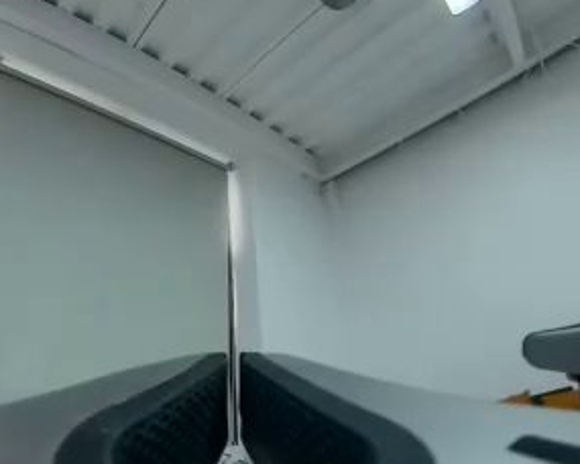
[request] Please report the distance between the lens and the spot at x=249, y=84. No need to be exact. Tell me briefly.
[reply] The spot at x=249, y=84 appears at a camera distance of 82 in.
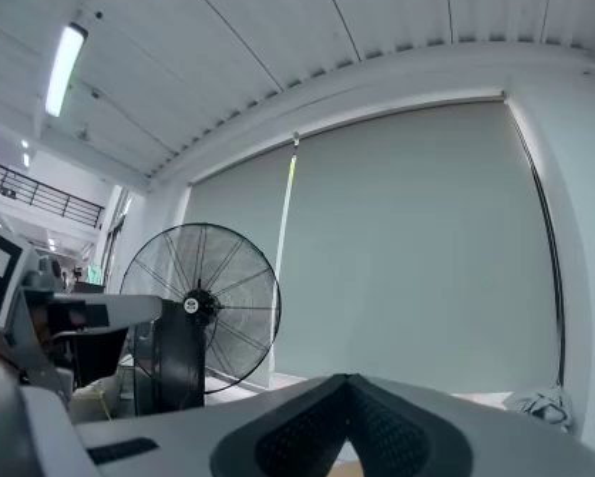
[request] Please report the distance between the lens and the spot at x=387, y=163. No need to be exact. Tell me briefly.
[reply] The spot at x=387, y=163 appears at a camera distance of 54 in.
